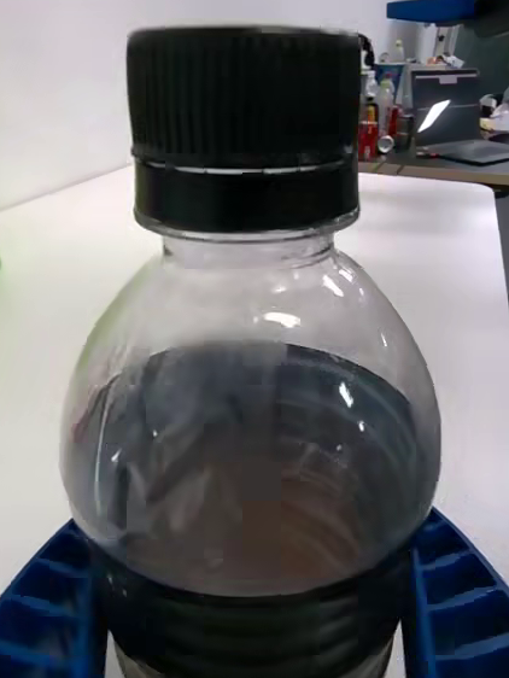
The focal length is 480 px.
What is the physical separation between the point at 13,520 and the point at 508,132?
2.134 meters

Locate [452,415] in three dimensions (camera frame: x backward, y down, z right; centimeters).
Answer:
(-28.1, 4.6, 11.9)

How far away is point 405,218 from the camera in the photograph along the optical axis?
0.623 metres

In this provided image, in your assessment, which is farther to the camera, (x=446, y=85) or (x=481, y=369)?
(x=446, y=85)

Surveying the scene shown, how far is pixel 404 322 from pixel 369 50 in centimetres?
225.9

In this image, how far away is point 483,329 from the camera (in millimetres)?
370

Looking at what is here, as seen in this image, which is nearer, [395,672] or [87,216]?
[395,672]

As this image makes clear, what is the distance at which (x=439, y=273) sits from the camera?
0.467m

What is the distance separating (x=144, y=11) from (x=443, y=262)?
66.7cm

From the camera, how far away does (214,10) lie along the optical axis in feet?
3.240

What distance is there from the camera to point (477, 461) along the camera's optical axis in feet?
0.816

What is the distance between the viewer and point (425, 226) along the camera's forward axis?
23.54 inches

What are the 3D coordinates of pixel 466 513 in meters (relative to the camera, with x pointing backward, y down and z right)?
(-0.220, 0.082, 0.100)

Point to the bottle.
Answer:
[249, 443]

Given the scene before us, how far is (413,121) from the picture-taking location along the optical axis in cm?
164.3

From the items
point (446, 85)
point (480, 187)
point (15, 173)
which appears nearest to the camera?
point (15, 173)

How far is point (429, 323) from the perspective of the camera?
378 mm

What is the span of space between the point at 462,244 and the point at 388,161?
1080 millimetres
